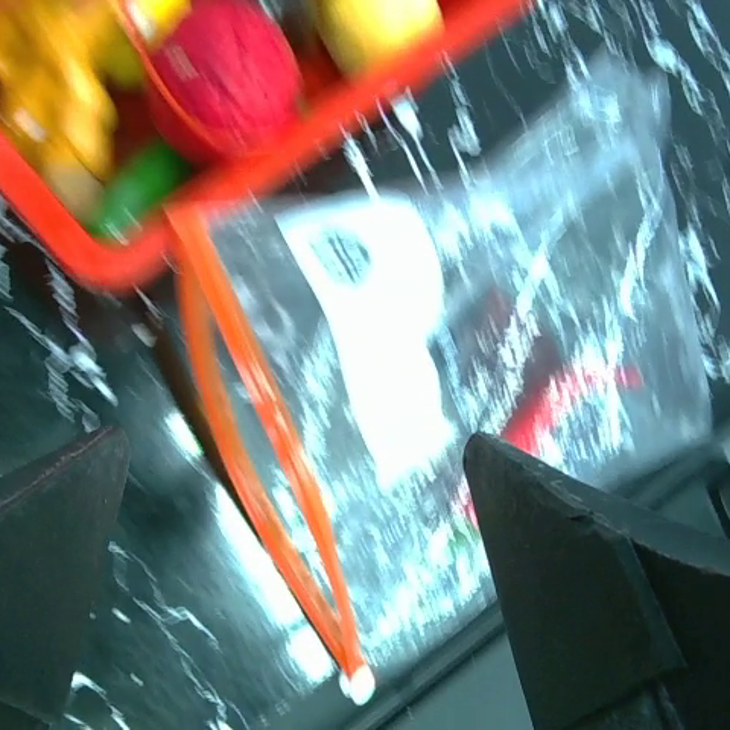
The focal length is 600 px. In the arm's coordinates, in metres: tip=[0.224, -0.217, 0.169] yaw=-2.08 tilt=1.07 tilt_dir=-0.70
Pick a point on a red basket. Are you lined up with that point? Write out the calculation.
Red basket: at (99, 265)
Going straight down, the gripper lands at: (195, 460)
Gap right in the picture ≈ -0.051 m
Gap up in the picture ≈ 0.068 m
Picture right, in the arm's axes = (cos(yaw), sin(yaw)) = (cos(-2.08), sin(-2.08)) = (-0.487, -0.873)
Picture up, in the arm's axes = (-sin(yaw), cos(yaw)) = (0.873, -0.487)
Move = gap right * picture right + gap up * picture up = -0.051 * (-0.487, -0.873) + 0.068 * (0.873, -0.487) = (0.084, 0.011) m
Target = tip + move = (0.224, -0.217) + (0.084, 0.011) = (0.308, -0.206) m
Distance to move = sqrt(0.084^2 + 0.011^2) = 0.085 m
Lined up (within 0.02 m)? 0.085 >= 0.02, so no
